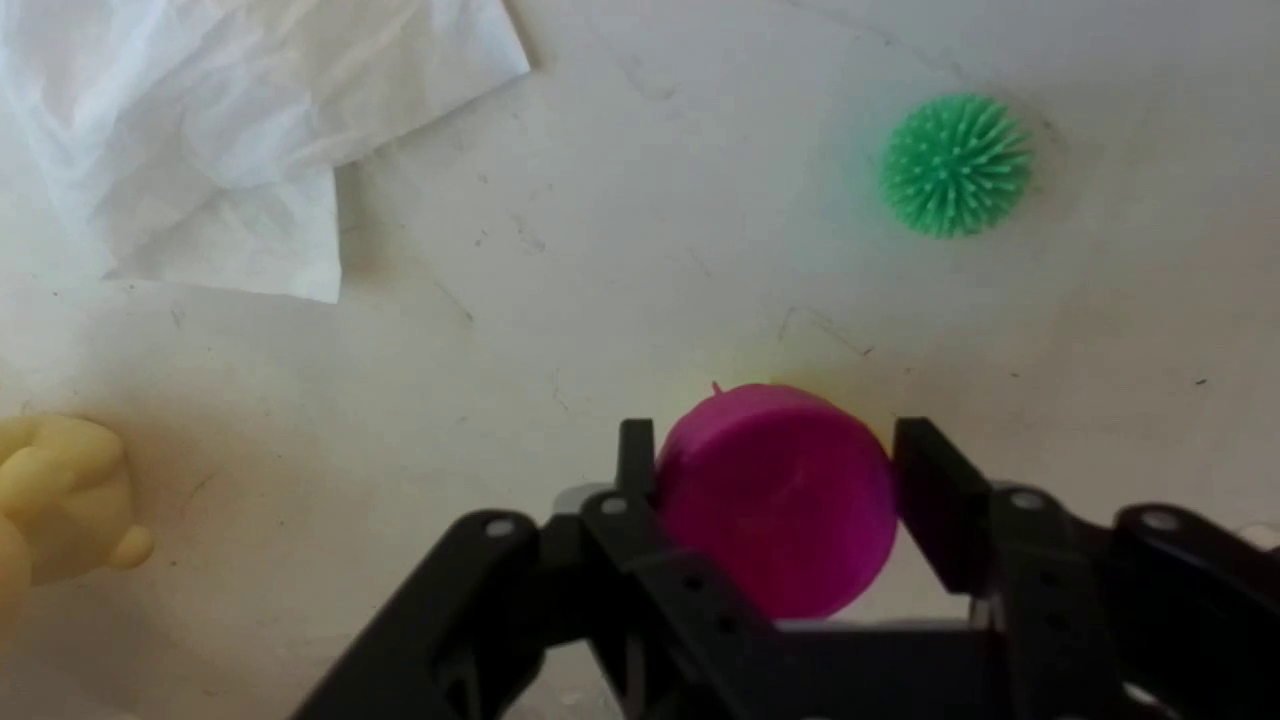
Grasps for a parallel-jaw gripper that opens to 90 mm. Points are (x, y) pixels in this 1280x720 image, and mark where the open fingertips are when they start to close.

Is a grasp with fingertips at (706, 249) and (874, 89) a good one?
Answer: No

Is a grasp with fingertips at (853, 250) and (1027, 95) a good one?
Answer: Yes

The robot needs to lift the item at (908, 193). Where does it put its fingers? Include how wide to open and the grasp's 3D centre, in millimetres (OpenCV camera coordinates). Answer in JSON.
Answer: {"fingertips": [[890, 259], [977, 54]], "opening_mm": 59, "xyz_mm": [82, -58, 211]}

